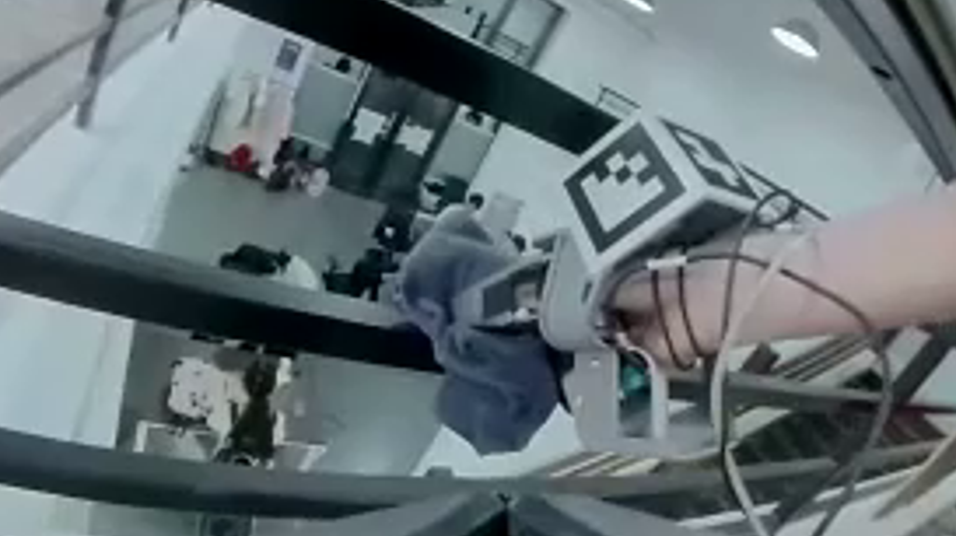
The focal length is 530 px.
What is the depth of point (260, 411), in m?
3.291
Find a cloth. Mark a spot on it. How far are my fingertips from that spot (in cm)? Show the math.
Where the fingertips would meet: pixel (542, 473), depth ≈ 11.0 cm
Cloth: pixel (502, 394), depth ≈ 32.7 cm
Forward = object depth − fingertip depth = 32.7 − 11.0 = 21.7 cm
Right of the fingertips ≈ -1.0 cm
Down from the fingertips ≈ 5.1 cm
Total distance = √(forward² + right² + down²) = √(21.7² + (-1.0)² + 5.1²) = 22.3 cm
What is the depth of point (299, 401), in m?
3.799
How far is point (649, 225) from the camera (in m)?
0.245
